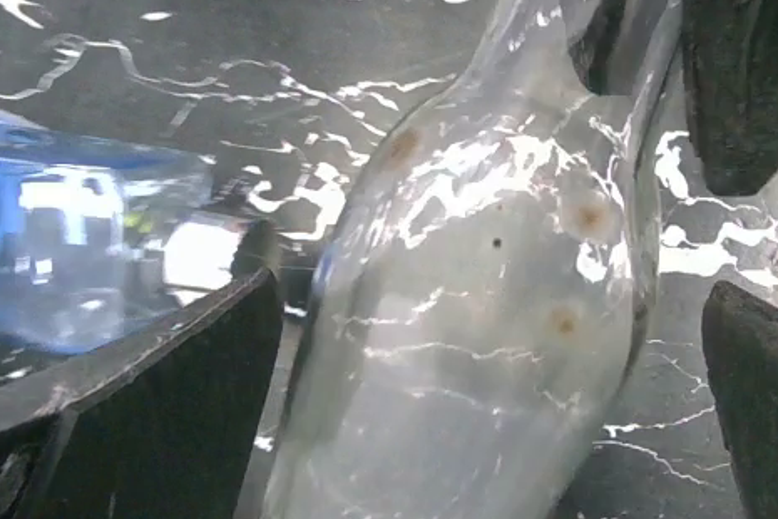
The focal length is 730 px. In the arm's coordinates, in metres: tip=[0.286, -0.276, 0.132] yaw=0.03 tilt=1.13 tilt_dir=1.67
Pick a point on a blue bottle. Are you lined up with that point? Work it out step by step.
Blue bottle: pixel (2, 228)
Spot straight below the gripper: (487, 297)
Offset right in the picture ≈ -0.159 m
Offset up in the picture ≈ 0.030 m
Picture right, in the arm's axes = (cos(yaw), sin(yaw)) = (cos(0.03), sin(0.03)) = (1.000, 0.030)
Picture up, in the arm's axes = (-sin(yaw), cos(yaw)) = (-0.030, 1.000)
Move = offset right × picture right + offset up × picture up = -0.159 × (1.000, 0.030) + 0.030 × (-0.030, 1.000) = (-0.160, 0.025) m
Target = tip + move = (0.286, -0.276) + (-0.160, 0.025) = (0.126, -0.251) m
Length of the move = √((-0.160)² + 0.025²) = 0.162 m
Lined up (within 0.02 m)? 0.162 ≥ 0.02, so no
